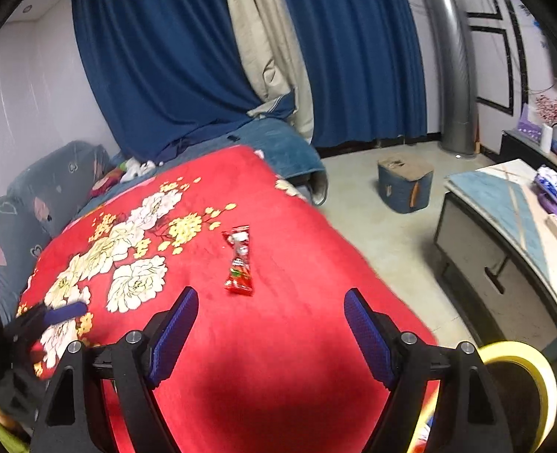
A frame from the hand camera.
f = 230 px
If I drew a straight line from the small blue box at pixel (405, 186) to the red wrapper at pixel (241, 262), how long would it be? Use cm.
106.5 centimeters.
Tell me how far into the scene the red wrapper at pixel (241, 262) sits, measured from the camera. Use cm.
24.5 centimeters.
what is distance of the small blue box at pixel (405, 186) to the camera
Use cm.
102.0 centimeters.
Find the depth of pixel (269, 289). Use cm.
22.9 centimeters.
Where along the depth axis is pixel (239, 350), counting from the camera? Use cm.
17.8 centimeters.
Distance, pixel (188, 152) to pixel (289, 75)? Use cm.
85.0 centimeters.
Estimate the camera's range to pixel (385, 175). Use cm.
110.8 centimeters.
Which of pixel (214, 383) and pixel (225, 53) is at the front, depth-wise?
Pixel (214, 383).
